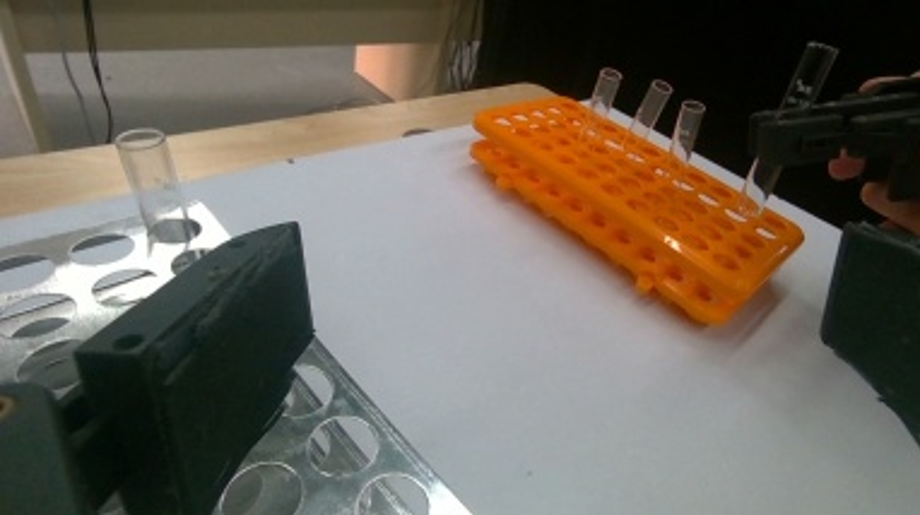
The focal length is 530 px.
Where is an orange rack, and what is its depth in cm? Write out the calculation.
Position in the image: (651, 210)
Edges: (476, 120), (762, 283)
Span in the image = sqrt((762 - 476)**2 + (283 - 120)**2) = 329 px
Real span ~ 23.8 cm
Depth = focal length * real span / span in the image = 530 * 23.8 / 329 = 38.3 cm
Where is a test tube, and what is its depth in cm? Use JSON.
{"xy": [143, 150], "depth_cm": 17.8}
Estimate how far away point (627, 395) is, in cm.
28.3
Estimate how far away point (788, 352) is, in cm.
34.1
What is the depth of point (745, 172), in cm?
114.3
